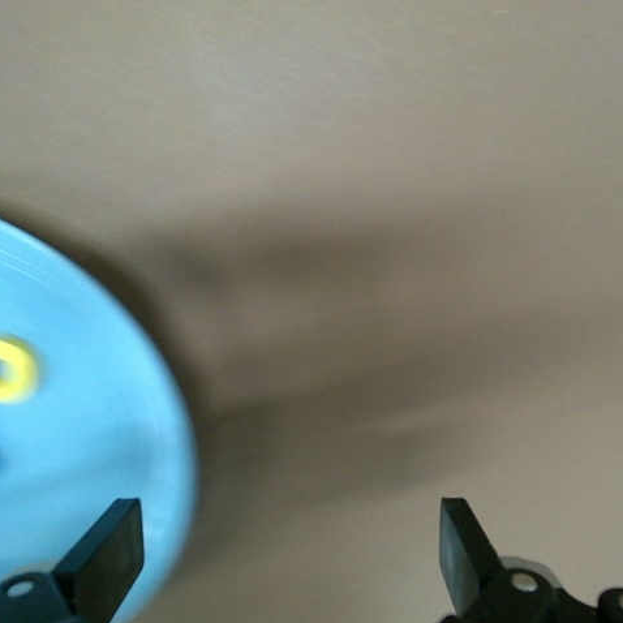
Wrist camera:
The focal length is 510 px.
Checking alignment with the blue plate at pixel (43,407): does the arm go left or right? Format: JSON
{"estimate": "left"}
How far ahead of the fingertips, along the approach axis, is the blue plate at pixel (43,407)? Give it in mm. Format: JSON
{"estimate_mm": 28}
